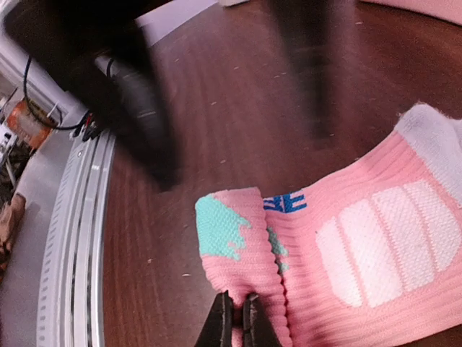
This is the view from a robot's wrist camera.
Straight-line range from the fingertips to the sock at x=350, y=258: 4.9 centimetres.
